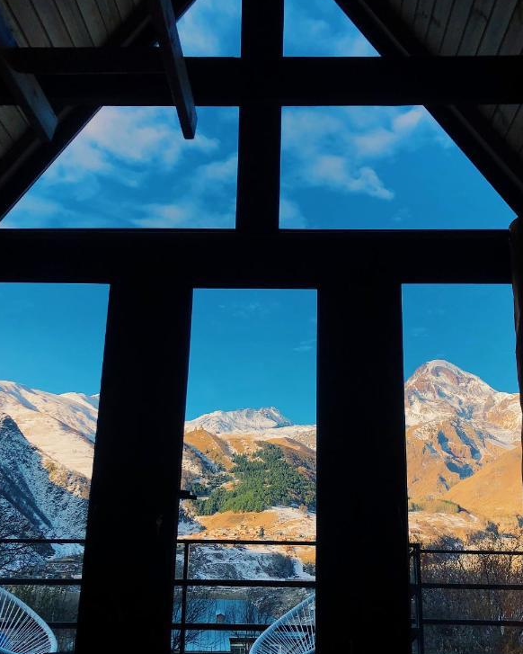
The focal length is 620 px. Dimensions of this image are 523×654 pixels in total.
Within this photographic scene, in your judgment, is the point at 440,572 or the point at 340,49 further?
the point at 340,49

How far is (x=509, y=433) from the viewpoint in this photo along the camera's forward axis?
261 cm

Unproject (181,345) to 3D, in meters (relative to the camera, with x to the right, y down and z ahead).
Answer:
(-0.35, 0.08, 2.71)

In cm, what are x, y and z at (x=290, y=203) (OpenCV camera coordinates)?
(14, -58, 291)

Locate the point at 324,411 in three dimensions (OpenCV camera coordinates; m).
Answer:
(0.27, 0.36, 2.61)

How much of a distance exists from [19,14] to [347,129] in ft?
4.92

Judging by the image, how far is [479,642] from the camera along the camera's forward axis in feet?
8.05

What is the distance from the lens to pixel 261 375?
2.61m

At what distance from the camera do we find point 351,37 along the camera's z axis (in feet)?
9.97

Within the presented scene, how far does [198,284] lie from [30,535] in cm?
129

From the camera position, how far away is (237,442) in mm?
2537

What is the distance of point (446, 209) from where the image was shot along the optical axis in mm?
2872

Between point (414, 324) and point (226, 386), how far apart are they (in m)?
0.89

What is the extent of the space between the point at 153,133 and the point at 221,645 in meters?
2.36

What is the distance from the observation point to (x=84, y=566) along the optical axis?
2462 mm

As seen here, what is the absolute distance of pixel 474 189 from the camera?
2.88 meters

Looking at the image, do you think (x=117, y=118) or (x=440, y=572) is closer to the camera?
(x=440, y=572)

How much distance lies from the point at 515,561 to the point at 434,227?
1495mm

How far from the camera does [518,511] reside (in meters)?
2.56

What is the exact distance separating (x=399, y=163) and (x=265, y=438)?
4.76 ft

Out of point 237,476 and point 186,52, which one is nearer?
point 237,476
